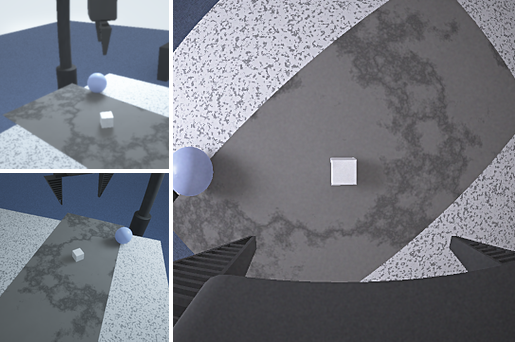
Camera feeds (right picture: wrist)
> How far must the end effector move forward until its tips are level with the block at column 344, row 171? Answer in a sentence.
The forward offset of the block at column 344, row 171 from the gripper's fingertips along the tool axis is 0.188 m.
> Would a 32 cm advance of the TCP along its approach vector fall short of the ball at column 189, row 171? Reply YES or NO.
NO
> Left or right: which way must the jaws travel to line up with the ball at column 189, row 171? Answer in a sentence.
Relative to my fingers, the ball at column 189, row 171 is on my left.
